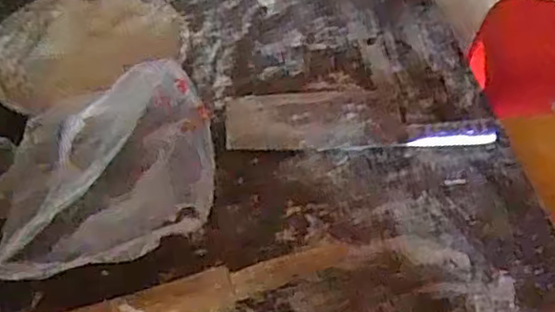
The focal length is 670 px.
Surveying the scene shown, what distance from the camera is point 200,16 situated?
0.896 metres

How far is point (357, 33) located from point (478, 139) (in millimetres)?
239

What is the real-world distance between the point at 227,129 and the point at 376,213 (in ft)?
0.628

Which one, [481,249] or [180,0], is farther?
[180,0]

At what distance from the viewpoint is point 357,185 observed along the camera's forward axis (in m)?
0.717

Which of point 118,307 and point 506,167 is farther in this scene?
point 506,167

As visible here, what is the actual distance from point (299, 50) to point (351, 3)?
132 millimetres

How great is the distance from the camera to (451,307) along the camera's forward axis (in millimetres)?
623

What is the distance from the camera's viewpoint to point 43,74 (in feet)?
2.397

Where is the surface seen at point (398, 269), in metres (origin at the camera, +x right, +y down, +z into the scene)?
(0.118, 0.110, 0.647)

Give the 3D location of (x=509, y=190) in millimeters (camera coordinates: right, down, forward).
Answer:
(252, 37, 726)

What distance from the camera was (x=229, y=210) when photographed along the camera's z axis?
2.265 feet

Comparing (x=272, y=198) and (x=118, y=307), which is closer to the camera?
(x=118, y=307)

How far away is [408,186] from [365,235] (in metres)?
0.086

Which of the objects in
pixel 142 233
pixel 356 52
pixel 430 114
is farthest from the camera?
pixel 356 52

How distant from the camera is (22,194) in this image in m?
0.632

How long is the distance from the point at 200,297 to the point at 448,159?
1.095 ft

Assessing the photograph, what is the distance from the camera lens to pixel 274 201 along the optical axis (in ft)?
2.290

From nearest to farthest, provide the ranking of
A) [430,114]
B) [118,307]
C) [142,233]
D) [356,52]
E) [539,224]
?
1. [118,307]
2. [142,233]
3. [539,224]
4. [430,114]
5. [356,52]

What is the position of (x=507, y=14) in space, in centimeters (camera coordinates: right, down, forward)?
(47.2, -29.0, 137.4)

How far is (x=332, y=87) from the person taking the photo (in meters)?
0.819

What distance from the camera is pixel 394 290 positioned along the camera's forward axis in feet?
2.073

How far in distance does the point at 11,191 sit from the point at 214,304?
223mm
